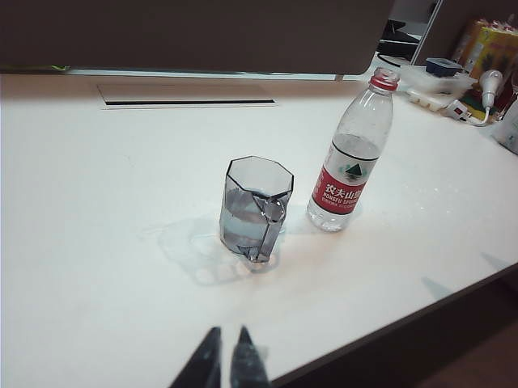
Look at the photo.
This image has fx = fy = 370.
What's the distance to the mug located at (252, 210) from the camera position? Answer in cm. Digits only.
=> 40.4
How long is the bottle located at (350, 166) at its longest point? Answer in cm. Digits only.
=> 22.2
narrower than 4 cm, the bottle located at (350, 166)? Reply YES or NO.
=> NO
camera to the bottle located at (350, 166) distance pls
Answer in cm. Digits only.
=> 46.3
